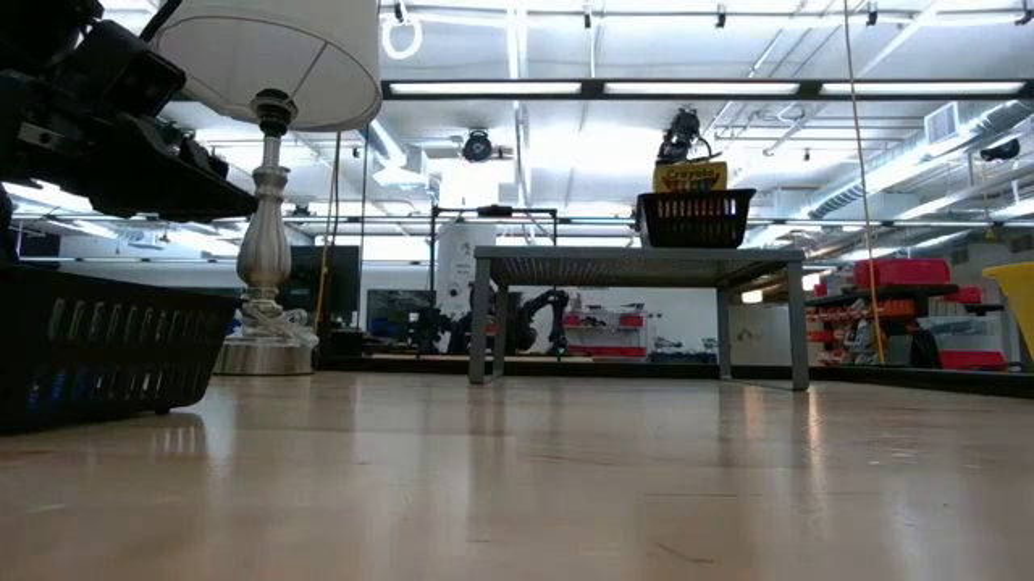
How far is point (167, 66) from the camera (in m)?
0.360
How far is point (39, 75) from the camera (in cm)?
35.9
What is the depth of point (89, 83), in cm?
32.9
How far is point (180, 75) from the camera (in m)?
0.371
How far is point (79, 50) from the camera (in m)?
0.329
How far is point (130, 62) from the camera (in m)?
0.330
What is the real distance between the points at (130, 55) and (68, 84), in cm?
4.3
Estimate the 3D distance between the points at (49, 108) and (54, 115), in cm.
0.5
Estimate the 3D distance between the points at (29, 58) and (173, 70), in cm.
8.5
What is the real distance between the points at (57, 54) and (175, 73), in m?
0.072
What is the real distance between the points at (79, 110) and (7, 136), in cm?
7.4
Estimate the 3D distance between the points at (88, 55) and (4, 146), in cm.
10.1
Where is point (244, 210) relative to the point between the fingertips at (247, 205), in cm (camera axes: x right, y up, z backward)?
-0.7, -0.2, -1.0
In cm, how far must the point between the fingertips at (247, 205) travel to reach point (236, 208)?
1.4
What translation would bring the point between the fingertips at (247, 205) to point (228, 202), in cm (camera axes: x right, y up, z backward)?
-0.5, 0.0, 1.5
